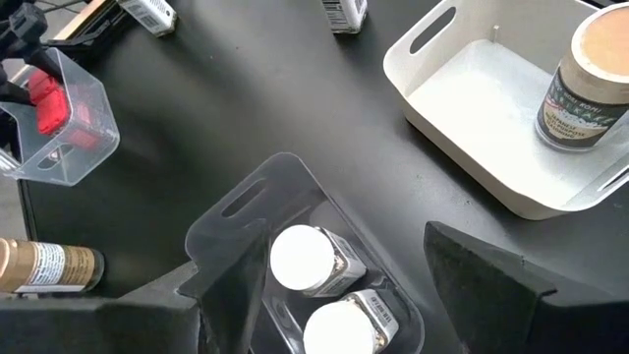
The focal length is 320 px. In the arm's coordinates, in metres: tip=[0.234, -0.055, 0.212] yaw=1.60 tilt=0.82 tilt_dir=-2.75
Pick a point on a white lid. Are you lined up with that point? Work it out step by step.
White lid: at (339, 332)
Where the gripper would land if it went straight down: (412, 279)
Offset right in the picture ≈ -0.037 m
Offset up in the picture ≈ -0.039 m
Picture right, in the arm's axes = (cos(yaw), sin(yaw)) = (cos(1.60), sin(1.60)) = (-0.029, 1.000)
Picture up, in the arm's axes = (-sin(yaw), cos(yaw)) = (-1.000, -0.029)
Move = offset right * picture right + offset up * picture up = -0.037 * (-0.029, 1.000) + (-0.039) * (-1.000, -0.029) = (0.040, -0.036) m
New position = tip + move = (0.234, -0.055) + (0.040, -0.036) = (0.274, -0.091) m
Distance to move = sqrt(0.040^2 + (-0.036)^2) = 0.054 m
Lined up (within 0.02 m)? 0.054 >= 0.02, so no
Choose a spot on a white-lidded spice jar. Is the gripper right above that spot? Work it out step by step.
White-lidded spice jar: at (317, 265)
Where the gripper would land if it went straight down: (412, 279)
Offset right in the picture ≈ -0.051 m
Offset up in the picture ≈ 0.002 m
Picture right, in the arm's axes = (cos(yaw), sin(yaw)) = (cos(1.60), sin(1.60)) = (-0.029, 1.000)
Picture up, in the arm's axes = (-sin(yaw), cos(yaw)) = (-1.000, -0.029)
Move = offset right * picture right + offset up * picture up = -0.051 * (-0.029, 1.000) + 0.002 * (-1.000, -0.029) = (-0.001, -0.051) m
New position = tip + move = (0.234, -0.055) + (-0.001, -0.051) = (0.233, -0.106) m
Distance to move = sqrt((-0.001)^2 + (-0.051)^2) = 0.051 m
Lined up (within 0.02 m)? 0.051 >= 0.02, so no
